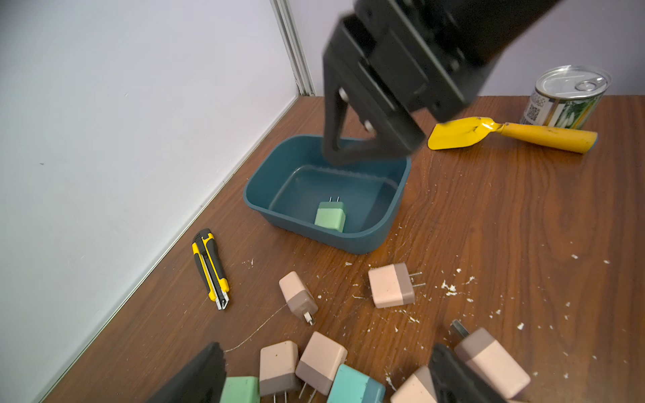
(1) Determine whether the tin can is positioned at a distance of less than 10 centimeters from the camera. (yes/no)
Don't guess: give 'null' if it isn't shown.
Solution: No.
(2) Give the pixel coordinates of the table. Don't guess: give 'null' if it isn't shown.
Solution: [523, 227]
(3) Farther one, point [104, 275] or the yellow trowel? Don't guess: give 'null' if it isn't shown.
Solution: point [104, 275]
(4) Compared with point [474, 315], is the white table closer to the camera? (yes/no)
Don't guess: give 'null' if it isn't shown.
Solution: null
